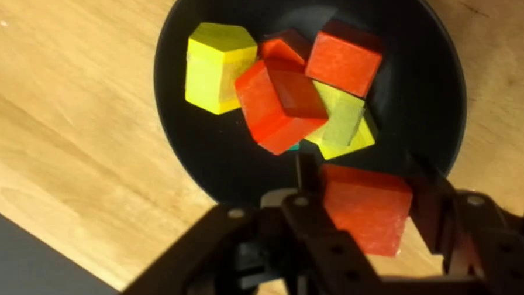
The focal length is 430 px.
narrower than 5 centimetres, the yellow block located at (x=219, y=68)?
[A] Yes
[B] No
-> A
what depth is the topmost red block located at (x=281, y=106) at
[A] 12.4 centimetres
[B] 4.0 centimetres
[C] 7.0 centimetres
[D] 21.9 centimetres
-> D
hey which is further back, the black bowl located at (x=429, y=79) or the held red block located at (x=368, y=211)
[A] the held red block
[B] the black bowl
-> B
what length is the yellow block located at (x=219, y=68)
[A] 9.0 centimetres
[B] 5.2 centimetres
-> B
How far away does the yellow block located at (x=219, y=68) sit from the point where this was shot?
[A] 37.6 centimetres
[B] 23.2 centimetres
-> B
